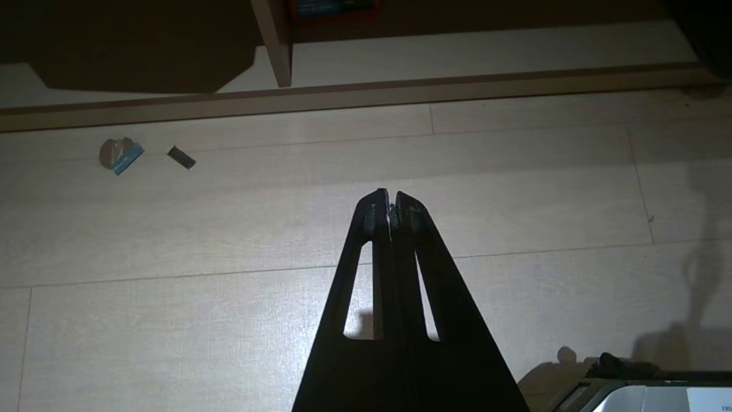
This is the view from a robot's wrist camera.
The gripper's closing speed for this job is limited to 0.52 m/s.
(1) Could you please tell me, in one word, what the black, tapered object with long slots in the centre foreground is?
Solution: Gripper
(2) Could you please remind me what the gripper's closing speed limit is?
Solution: 0.52 m/s
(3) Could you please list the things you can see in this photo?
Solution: I can see a black gripper, a pale floor, wooden shelving, a small round brown item with a blue piece, a small dark rectangular piece, and part of a black and silver device.
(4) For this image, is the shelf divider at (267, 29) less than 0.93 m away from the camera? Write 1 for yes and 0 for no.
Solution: 1
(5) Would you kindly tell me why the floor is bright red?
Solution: The floor isn't bright red; it is a pale, whitish colour.
